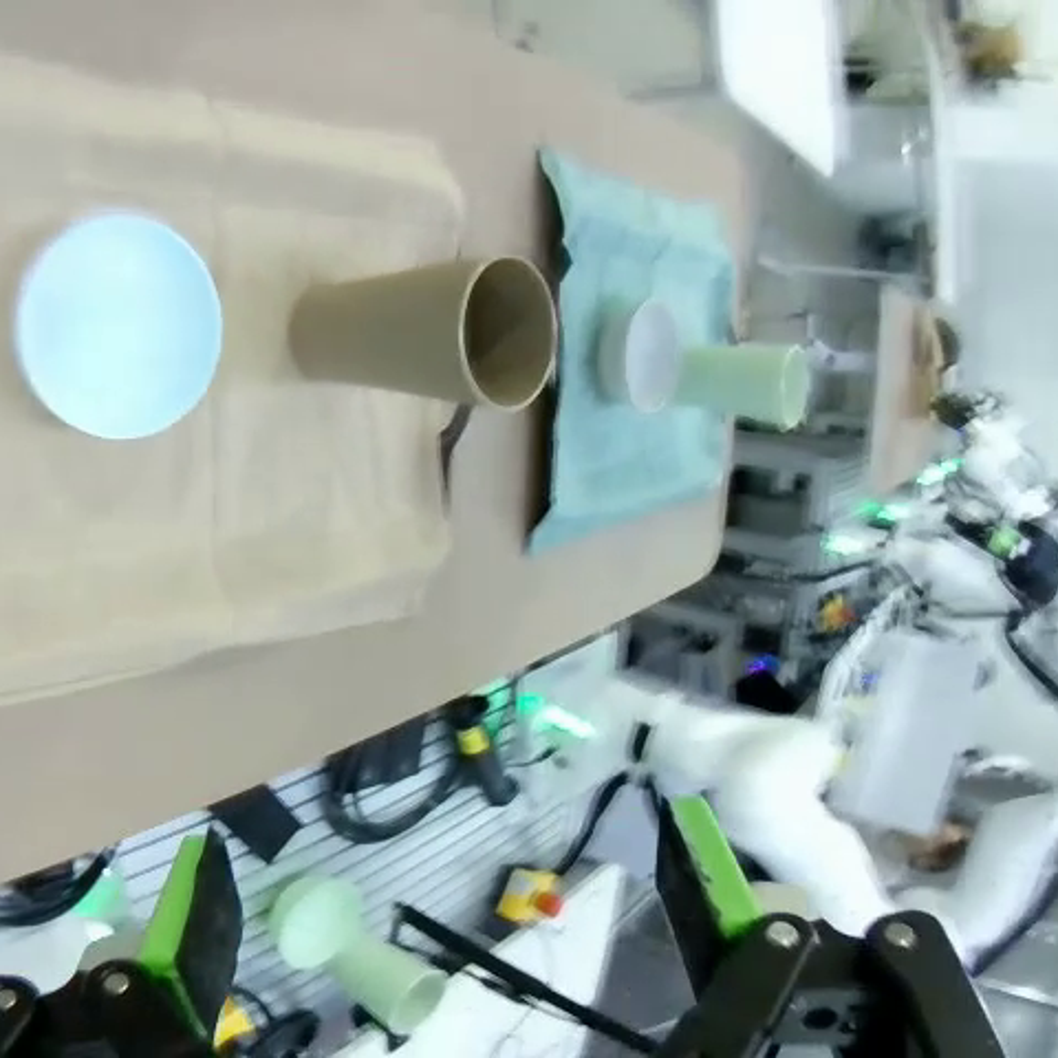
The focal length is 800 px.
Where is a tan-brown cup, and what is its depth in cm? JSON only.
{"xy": [424, 336], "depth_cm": 41.1}
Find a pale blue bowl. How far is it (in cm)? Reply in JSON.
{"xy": [122, 325], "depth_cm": 38.7}
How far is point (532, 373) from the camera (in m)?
0.458
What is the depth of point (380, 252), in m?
0.549
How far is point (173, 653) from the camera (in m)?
0.491
